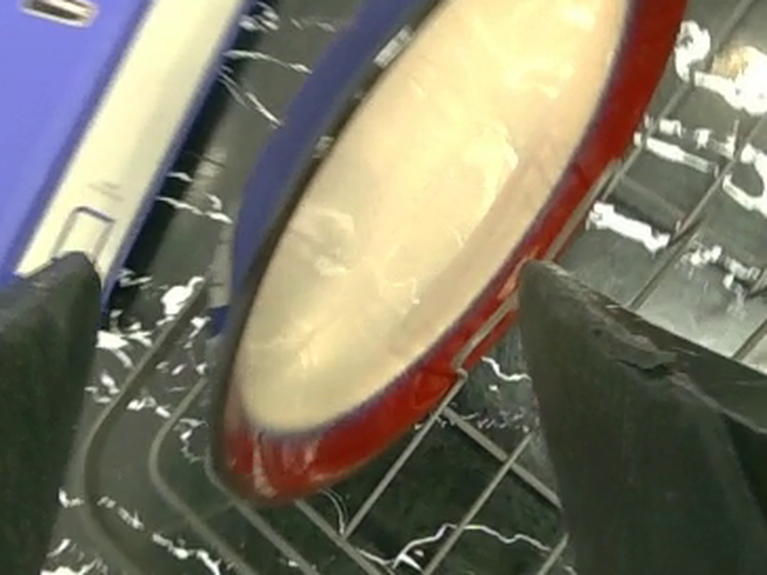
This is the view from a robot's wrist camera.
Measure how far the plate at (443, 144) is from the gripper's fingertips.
9.3 centimeters
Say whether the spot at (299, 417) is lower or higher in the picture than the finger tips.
lower
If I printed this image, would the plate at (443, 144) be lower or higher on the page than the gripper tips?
higher
